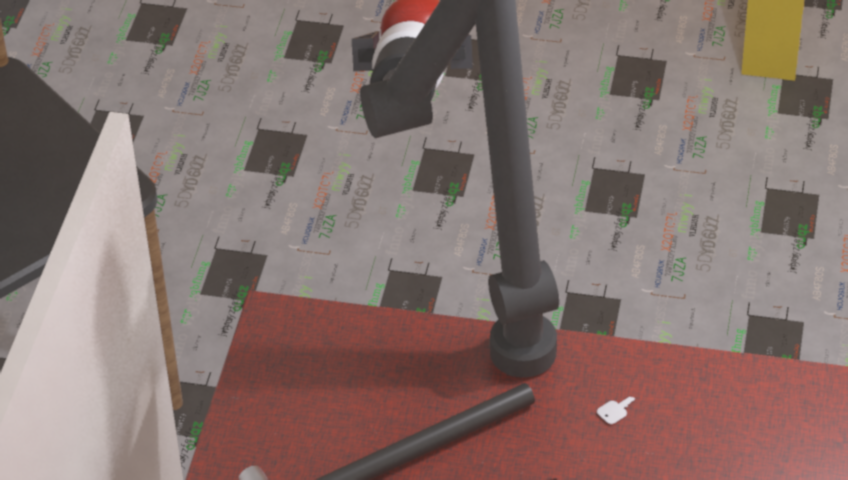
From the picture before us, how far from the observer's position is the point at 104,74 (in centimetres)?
440.9

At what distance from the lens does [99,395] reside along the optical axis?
263.9cm

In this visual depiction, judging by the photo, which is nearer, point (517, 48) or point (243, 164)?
point (517, 48)

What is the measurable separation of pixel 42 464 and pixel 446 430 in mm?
421

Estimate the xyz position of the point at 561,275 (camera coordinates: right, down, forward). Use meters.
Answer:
(0.225, 0.058, 4.034)

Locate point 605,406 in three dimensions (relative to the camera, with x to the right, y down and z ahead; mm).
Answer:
(193, 177, 2623)

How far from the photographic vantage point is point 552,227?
4.112m

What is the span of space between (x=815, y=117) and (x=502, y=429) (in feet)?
5.984

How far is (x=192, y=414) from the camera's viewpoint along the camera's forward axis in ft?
12.615

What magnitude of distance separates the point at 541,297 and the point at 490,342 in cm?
10.0

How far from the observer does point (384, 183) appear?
4.195 metres

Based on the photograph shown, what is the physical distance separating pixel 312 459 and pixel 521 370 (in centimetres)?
24.6

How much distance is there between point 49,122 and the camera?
3.644 m

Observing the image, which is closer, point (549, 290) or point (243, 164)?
point (549, 290)

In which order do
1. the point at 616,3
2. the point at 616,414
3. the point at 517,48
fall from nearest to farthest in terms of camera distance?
the point at 517,48 < the point at 616,414 < the point at 616,3

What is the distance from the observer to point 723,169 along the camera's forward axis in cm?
419.8

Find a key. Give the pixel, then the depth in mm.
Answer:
[614,411], 2618 mm

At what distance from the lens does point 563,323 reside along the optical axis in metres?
3.960
